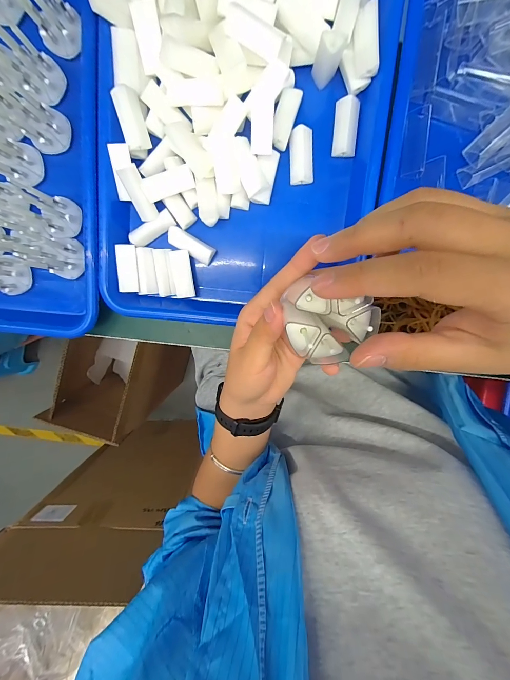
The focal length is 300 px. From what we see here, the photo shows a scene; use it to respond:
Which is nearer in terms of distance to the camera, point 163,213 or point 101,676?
point 101,676

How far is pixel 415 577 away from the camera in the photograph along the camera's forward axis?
0.584 feet

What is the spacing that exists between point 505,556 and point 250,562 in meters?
0.157

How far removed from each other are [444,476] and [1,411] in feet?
4.284

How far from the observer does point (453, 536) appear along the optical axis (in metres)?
0.193

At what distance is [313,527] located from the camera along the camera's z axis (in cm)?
21.7

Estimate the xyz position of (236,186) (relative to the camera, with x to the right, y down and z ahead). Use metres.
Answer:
(-0.017, -0.142, 0.279)

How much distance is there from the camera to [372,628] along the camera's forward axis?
169 millimetres

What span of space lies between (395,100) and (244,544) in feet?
1.223

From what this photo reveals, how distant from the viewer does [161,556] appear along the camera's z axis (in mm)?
297

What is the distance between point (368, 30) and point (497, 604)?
40.4 centimetres

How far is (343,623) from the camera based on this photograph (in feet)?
0.577

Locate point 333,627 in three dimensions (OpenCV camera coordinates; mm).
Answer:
(46, 169, 176)

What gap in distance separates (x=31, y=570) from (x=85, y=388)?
39.2 centimetres

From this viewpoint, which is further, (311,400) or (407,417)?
(311,400)

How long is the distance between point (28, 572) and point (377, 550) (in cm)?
64.0

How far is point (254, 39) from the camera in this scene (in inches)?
9.19

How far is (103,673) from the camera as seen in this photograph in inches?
7.41

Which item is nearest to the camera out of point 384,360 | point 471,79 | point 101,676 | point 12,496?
point 384,360

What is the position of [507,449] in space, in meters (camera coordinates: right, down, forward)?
(0.209, 0.091, 0.248)

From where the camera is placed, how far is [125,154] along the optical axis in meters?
0.266

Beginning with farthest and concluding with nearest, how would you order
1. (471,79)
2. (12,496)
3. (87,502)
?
(12,496) → (87,502) → (471,79)

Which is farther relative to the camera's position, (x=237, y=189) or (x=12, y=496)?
(x=12, y=496)
